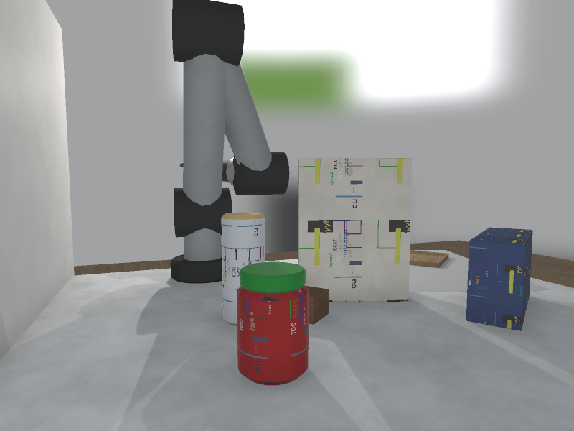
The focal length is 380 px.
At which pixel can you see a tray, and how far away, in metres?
(427,258), 0.851 metres

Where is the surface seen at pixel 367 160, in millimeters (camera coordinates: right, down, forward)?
(112, -77, 531)

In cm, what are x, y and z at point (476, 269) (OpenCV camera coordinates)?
(23.0, 6.6, 46.0)

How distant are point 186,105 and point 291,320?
0.414 m

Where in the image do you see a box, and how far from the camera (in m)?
[499,277], 0.446 m

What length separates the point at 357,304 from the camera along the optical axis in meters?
0.535

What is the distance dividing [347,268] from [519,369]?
0.795ft

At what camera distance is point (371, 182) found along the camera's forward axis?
533mm

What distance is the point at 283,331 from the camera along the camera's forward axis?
31.3 cm

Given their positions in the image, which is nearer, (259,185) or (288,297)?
(288,297)

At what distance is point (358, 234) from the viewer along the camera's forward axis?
0.539 metres

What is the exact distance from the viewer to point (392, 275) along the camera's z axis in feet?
1.787

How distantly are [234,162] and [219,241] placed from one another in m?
0.175

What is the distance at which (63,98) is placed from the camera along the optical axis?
2.232ft

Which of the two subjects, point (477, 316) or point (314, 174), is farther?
point (314, 174)

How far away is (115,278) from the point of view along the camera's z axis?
0.690 m

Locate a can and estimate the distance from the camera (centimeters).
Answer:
(239, 254), 44.4 centimeters

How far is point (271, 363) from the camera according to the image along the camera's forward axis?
0.314 meters

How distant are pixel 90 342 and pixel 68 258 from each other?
0.328 metres

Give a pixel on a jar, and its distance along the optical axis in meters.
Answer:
(273, 322), 0.311 meters
